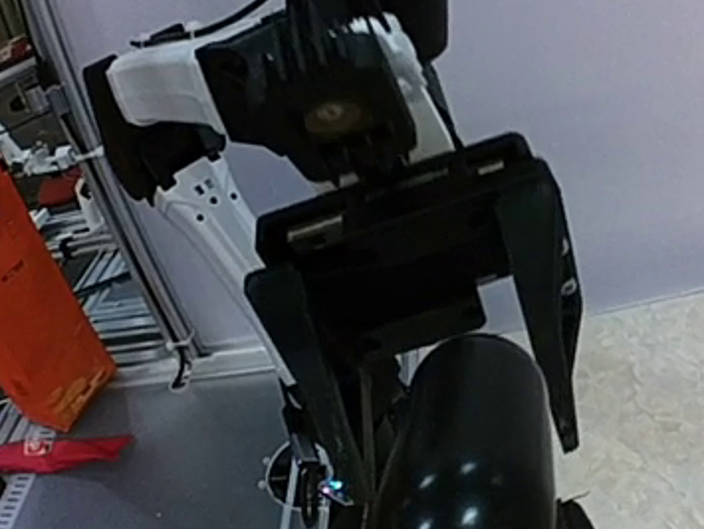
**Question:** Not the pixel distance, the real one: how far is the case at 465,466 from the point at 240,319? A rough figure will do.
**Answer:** Approx. 77 centimetres

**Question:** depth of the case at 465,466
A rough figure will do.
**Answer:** Approx. 8 centimetres

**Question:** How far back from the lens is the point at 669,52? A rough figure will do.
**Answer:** Approx. 59 centimetres

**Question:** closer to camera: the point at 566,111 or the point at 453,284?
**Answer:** The point at 453,284

